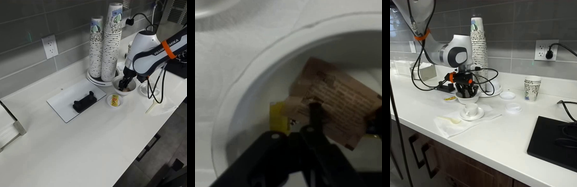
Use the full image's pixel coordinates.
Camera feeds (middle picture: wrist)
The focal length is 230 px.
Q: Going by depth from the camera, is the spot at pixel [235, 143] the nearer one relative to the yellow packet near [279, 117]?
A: yes
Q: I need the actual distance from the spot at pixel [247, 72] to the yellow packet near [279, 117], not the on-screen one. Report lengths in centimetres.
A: 5.3 centimetres
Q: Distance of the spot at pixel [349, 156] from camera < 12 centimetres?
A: no
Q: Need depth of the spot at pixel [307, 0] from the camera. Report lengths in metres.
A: 0.140 metres
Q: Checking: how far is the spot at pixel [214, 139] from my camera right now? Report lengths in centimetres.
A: 12.5 centimetres
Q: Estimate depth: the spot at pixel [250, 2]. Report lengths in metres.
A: 0.140 metres
